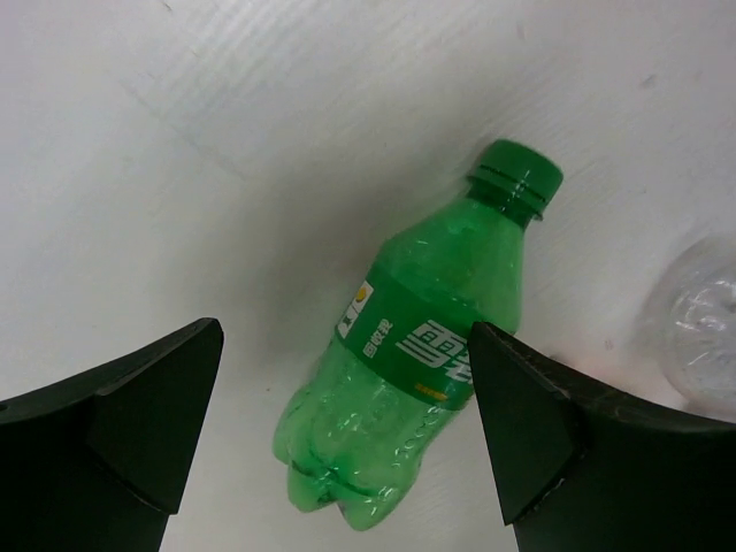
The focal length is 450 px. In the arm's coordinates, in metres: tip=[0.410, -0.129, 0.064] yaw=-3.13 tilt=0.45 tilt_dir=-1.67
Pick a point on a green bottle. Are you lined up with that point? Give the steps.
Green bottle: at (357, 430)
Going straight down, the gripper lands at: (341, 266)
Gap right in the image: about 0.005 m
Gap up in the image: about -0.042 m
Image right, in the arm's axes = (cos(yaw), sin(yaw)) = (cos(-3.13), sin(-3.13)) = (-1.000, -0.012)
Image up, in the arm's axes = (-sin(yaw), cos(yaw)) = (0.012, -1.000)
Move = gap right * image right + gap up * image up = 0.005 * (-1.000, -0.012) + (-0.042) * (0.012, -1.000) = (-0.006, 0.042) m
Target = tip + move = (0.410, -0.129) + (-0.006, 0.042) = (0.404, -0.087) m
Length of the move = sqrt((-0.006)^2 + 0.042^2) = 0.042 m
Lined up (within 0.02 m)? 0.042 >= 0.02, so no
